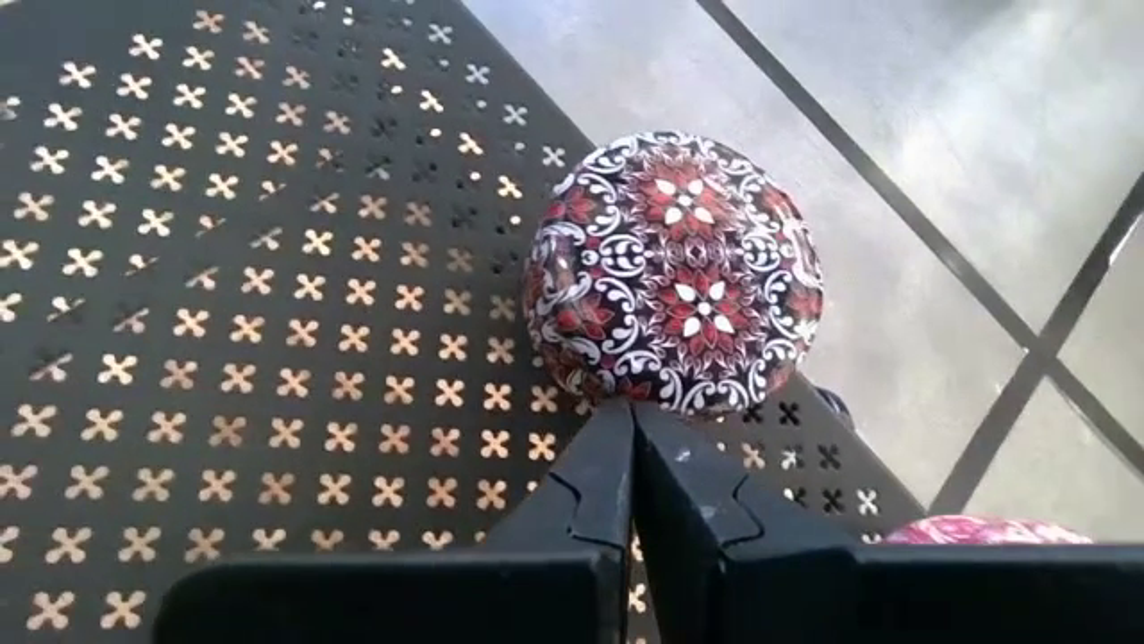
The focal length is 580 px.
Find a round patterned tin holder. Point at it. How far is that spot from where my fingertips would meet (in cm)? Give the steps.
Where the fingertips would meet: pixel (639, 421), depth: about 10.9 cm
Round patterned tin holder: pixel (672, 274), depth: about 11.1 cm
Ahead = object depth - fingertip depth = 11.1 - 10.9 = 0.2 cm
Right of the fingertips: about 0.7 cm
Down from the fingertips: about -2.8 cm
Distance = sqrt(ahead^2 + right^2 + down^2) = sqrt(0.2^2 + 0.7^2 + (-2.8)^2) = 2.9 cm
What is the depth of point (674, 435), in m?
0.088
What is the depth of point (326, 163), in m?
0.140
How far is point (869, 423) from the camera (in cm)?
134.7
